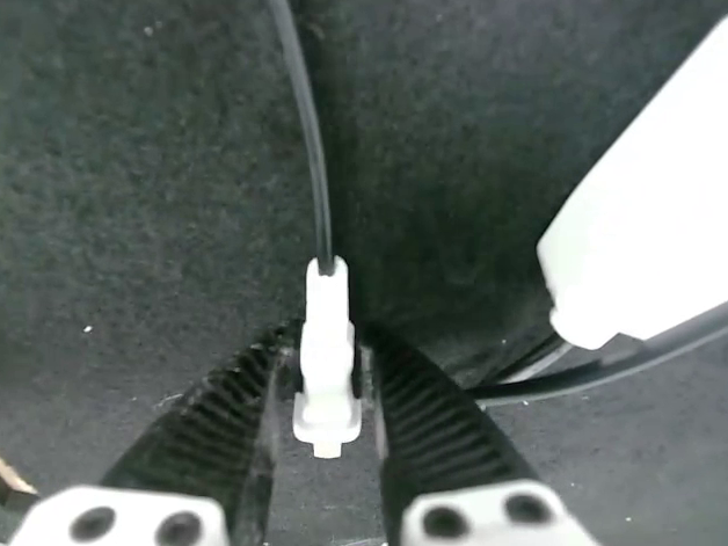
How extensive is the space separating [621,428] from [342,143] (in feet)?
0.392

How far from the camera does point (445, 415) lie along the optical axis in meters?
0.096

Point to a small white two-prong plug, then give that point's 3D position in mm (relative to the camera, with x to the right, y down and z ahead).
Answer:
(327, 364), at (-8, 19, 110)

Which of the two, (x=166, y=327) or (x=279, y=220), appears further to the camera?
(x=166, y=327)

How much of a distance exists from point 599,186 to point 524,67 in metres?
0.025

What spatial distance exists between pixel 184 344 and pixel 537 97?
0.298 feet

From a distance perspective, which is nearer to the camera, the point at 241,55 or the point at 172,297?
the point at 241,55

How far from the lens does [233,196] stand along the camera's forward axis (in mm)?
94

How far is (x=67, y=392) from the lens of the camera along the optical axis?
135 mm

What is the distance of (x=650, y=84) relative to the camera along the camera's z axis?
3.16 inches

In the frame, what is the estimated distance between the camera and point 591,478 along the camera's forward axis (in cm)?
17.2

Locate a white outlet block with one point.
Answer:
[643, 233]

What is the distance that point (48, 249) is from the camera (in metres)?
0.102

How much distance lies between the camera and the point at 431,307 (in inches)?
4.53

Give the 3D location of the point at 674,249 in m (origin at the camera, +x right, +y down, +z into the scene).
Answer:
(0.047, -0.004, 0.080)

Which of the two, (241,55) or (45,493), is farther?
(45,493)

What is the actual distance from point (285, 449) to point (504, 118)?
115 millimetres

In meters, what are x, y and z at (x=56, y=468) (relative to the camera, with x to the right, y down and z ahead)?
(-0.095, 0.060, 0.163)

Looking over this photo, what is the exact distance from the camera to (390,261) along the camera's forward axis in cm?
10.5
